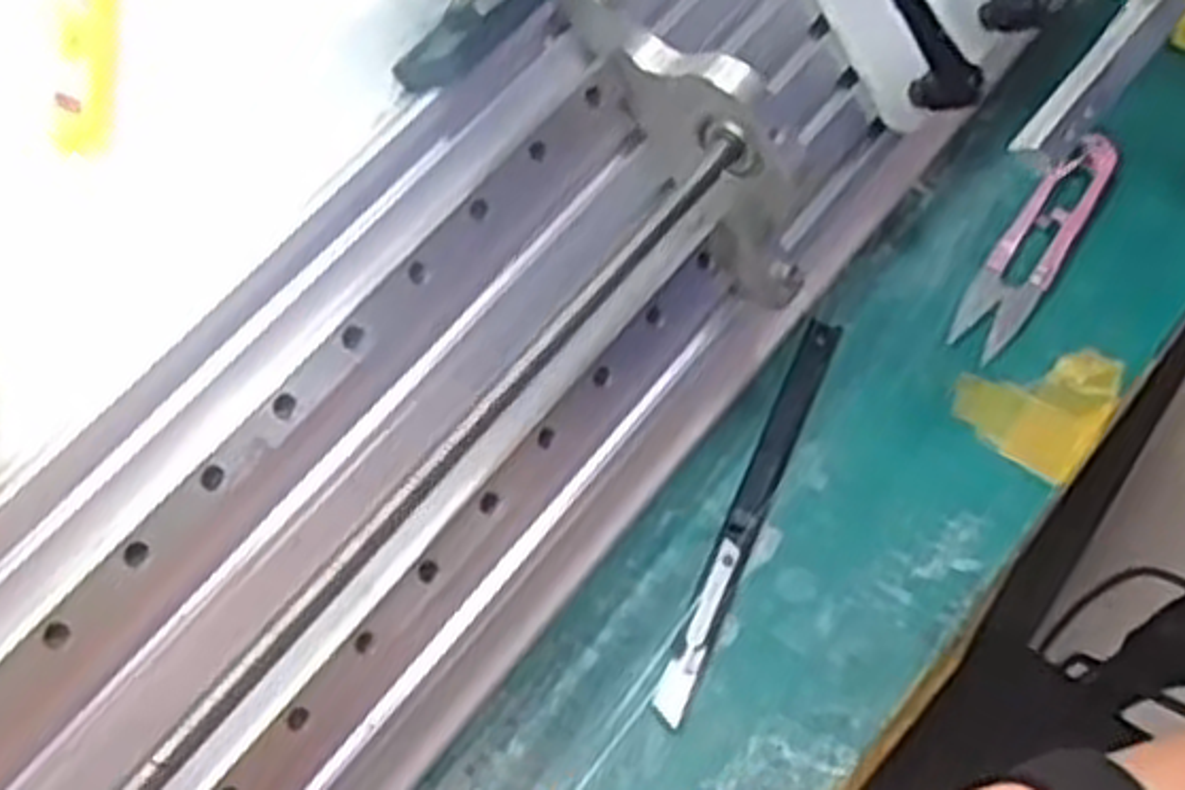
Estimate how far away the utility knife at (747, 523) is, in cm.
47.1
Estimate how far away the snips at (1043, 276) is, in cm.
51.6
